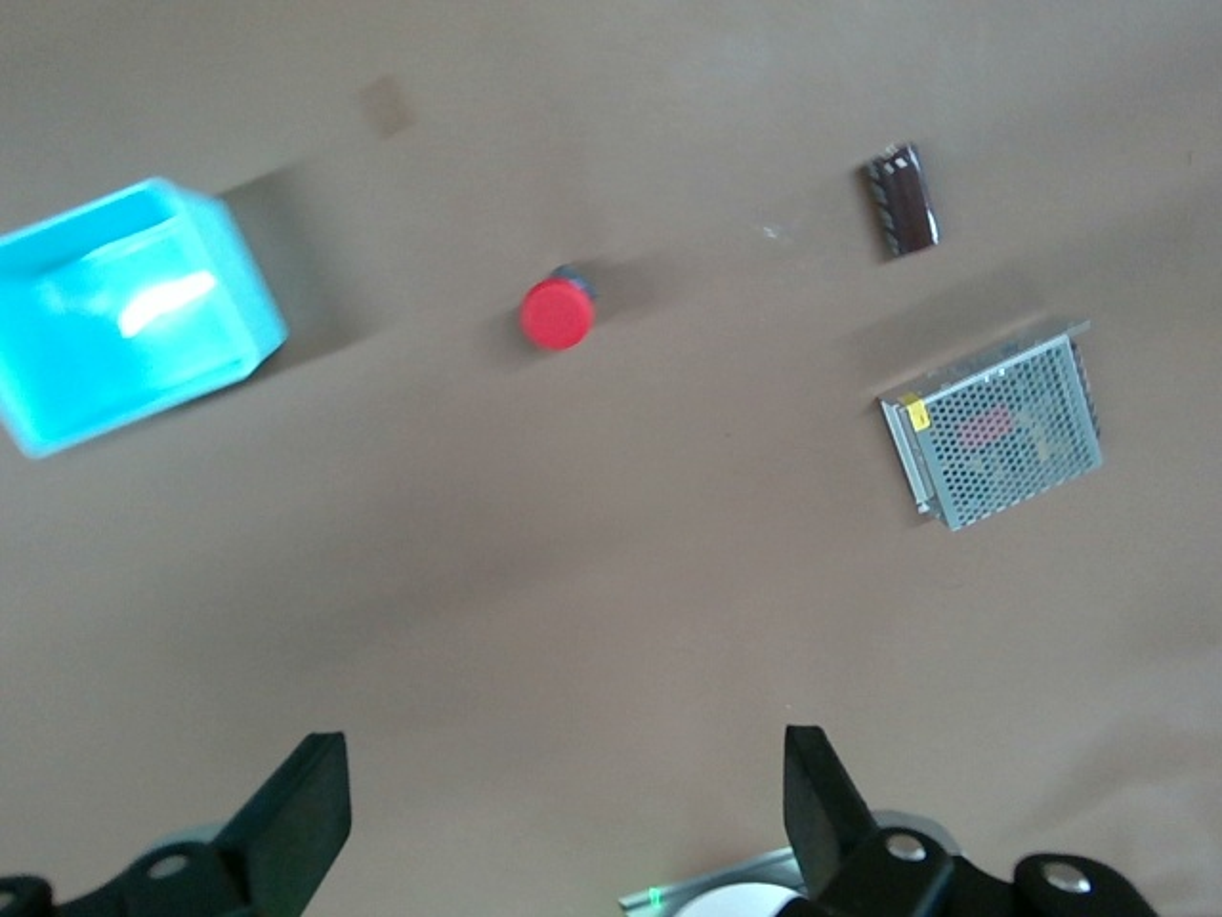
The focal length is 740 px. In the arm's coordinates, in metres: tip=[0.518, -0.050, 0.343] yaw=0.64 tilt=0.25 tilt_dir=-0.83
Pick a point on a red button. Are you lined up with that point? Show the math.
Red button: pixel (558, 314)
Where the gripper would land: (586, 384)
Error right in the image ≈ -0.013 m
Error up in the image ≈ 0.057 m
Image right, in the arm's axes = (cos(yaw), sin(yaw)) = (cos(0.64), sin(0.64)) = (0.802, 0.597)
Image up, in the arm's axes = (-sin(yaw), cos(yaw)) = (-0.597, 0.802)
Move = error right * image right + error up * image up = -0.013 * (0.802, 0.597) + 0.057 * (-0.597, 0.802) = (-0.044, 0.038) m
New position = tip + move = (0.518, -0.050) + (-0.044, 0.038) = (0.474, -0.012) m
Distance to move = sqrt((-0.044)^2 + 0.038^2) = 0.058 m
Lined up (within 0.02 m)? 0.058 >= 0.02, so no
